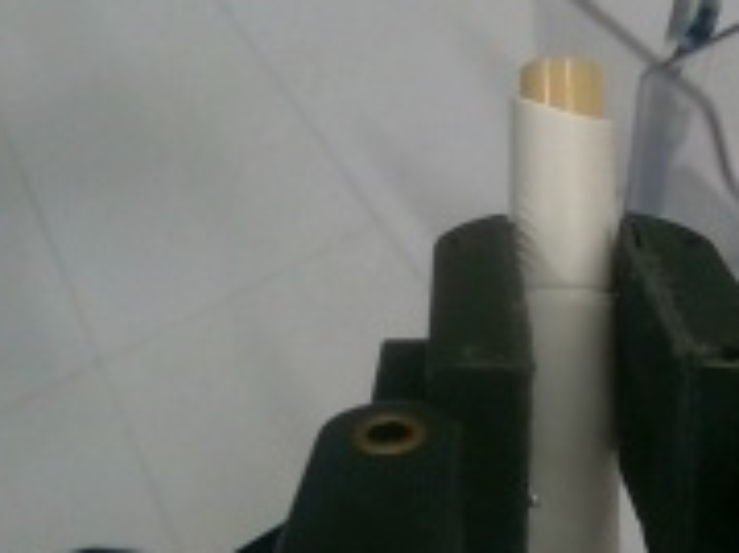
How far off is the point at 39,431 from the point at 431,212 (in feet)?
0.42

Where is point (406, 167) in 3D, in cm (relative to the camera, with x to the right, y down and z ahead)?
(1.3, -3.7, 29.9)

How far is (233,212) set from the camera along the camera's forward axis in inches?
11.77

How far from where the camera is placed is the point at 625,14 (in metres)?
0.22

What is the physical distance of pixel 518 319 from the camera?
0.08 meters

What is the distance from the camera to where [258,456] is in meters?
0.24

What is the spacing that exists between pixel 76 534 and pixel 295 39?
0.642 feet

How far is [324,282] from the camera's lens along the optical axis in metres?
0.28

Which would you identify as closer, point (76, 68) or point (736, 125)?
point (736, 125)

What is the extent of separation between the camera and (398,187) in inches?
11.57

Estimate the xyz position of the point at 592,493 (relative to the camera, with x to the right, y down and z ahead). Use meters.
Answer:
(0.023, 0.023, 0.092)

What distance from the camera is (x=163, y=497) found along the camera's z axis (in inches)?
9.54

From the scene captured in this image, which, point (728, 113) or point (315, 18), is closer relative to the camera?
point (728, 113)

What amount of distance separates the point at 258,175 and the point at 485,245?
220mm

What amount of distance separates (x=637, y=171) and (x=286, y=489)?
121 millimetres

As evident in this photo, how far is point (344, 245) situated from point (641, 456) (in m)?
0.20

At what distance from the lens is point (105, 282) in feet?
0.95

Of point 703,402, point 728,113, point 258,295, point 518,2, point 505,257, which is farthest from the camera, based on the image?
point 518,2

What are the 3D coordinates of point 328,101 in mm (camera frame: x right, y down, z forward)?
(-14, -63, 324)

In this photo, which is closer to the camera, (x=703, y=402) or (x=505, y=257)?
(x=703, y=402)

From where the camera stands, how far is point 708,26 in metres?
0.21

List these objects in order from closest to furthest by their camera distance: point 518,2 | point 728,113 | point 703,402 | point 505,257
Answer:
point 703,402 < point 505,257 < point 728,113 < point 518,2
